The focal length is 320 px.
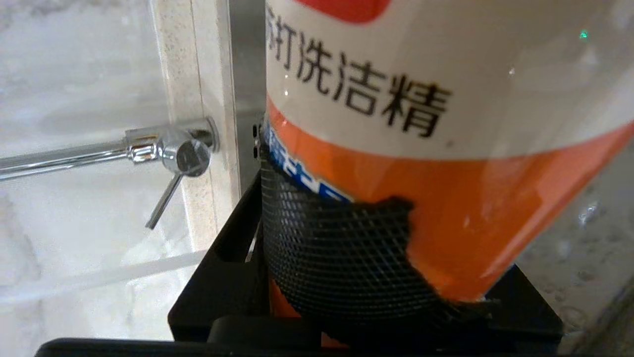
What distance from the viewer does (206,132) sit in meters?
0.438

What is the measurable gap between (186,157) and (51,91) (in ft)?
0.599

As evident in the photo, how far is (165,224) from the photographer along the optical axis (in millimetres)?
544

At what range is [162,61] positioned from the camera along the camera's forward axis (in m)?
0.432

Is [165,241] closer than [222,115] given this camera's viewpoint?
No

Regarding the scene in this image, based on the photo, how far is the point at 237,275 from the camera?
0.084m

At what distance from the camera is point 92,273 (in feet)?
1.668

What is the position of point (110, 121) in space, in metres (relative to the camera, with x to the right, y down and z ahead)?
(-0.272, -0.080, 0.420)

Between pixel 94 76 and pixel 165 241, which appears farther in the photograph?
pixel 165 241

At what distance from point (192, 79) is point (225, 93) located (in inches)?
3.69

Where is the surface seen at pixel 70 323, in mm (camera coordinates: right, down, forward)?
(-410, 234, 529)

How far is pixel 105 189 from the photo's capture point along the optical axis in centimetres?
45.7

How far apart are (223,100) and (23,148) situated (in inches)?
10.00

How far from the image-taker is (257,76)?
40.5cm

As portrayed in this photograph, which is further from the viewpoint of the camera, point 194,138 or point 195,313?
point 194,138

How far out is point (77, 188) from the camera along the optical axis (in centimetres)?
43.6

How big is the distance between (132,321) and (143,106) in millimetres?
415

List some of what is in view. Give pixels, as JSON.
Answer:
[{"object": "tilted detergent bottle", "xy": [446, 148]}]
